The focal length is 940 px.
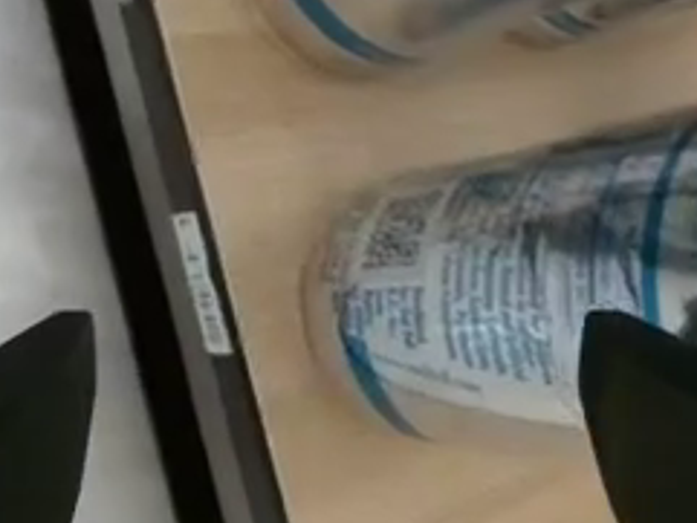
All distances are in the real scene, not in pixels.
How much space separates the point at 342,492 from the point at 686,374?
3.90 inches

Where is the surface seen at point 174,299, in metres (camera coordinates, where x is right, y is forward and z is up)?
(-0.036, 0.188, -0.007)

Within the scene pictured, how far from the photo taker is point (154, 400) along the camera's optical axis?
0.206 metres

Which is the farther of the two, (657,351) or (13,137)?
(13,137)

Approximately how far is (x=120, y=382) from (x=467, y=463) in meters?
0.075

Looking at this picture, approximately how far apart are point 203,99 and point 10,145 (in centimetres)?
4.8

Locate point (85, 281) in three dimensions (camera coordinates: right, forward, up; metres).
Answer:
(-0.058, 0.200, -0.004)

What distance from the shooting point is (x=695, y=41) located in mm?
262

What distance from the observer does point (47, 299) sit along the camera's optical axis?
19.4 cm

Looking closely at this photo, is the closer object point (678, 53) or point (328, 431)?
point (328, 431)

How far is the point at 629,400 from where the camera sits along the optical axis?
3.89 inches

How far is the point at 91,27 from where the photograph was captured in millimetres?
187

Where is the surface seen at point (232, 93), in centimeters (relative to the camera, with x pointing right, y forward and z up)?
(-2.3, 17.7, 3.2)

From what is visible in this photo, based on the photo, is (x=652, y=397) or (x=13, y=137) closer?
(x=652, y=397)

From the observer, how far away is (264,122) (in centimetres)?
18.0

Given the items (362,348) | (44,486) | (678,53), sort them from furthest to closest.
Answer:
(678,53) → (362,348) → (44,486)

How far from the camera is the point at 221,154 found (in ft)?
0.573

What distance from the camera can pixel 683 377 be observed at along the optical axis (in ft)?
0.299

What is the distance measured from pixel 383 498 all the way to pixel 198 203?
0.067m

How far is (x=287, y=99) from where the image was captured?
0.184 metres

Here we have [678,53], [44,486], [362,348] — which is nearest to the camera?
[44,486]

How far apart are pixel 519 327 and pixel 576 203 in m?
0.021

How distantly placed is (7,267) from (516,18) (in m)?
0.112
